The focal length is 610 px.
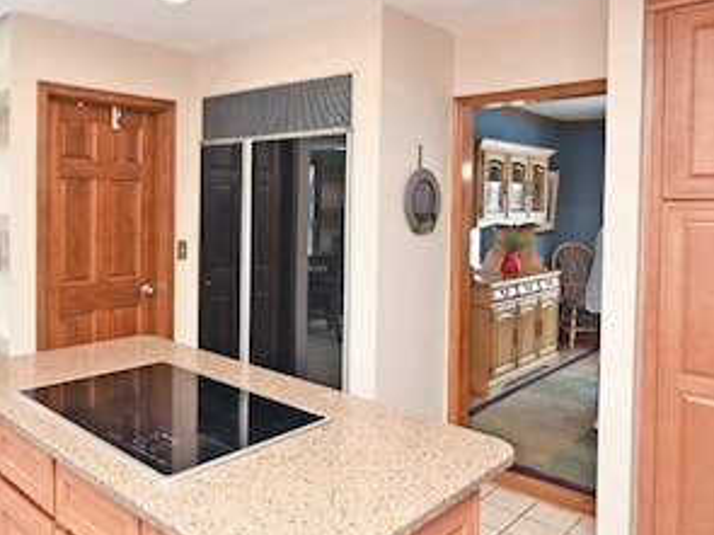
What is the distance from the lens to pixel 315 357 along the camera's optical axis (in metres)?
3.35

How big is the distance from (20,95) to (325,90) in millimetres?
1604

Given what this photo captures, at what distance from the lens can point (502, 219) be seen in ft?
18.6

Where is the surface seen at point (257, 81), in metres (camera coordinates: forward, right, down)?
(3.40, -0.60, -1.10)

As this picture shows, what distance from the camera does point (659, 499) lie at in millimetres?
2724

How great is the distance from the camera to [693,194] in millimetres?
2543

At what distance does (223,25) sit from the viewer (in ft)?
10.3

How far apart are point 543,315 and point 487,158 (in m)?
1.53

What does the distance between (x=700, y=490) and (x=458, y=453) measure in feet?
5.08

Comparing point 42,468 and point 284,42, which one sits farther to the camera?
point 284,42

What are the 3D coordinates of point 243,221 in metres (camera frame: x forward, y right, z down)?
(3.58, -0.71, -0.29)

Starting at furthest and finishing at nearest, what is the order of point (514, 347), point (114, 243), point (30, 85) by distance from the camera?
point (514, 347) → point (114, 243) → point (30, 85)

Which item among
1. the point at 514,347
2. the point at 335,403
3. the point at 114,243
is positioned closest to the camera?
the point at 335,403

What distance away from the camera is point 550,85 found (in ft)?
10.5

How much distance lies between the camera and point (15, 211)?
2.95 m

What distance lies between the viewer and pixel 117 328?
3.62 m

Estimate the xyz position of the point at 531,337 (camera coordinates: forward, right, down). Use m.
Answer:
(5.54, 1.42, 0.55)

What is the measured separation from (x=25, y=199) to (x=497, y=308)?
3.40 metres

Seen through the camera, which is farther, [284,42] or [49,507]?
[284,42]

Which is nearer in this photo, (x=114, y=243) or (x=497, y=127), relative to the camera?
(x=114, y=243)

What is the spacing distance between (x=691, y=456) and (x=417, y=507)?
180 centimetres

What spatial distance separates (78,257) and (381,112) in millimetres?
1920

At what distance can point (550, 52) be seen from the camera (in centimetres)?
319
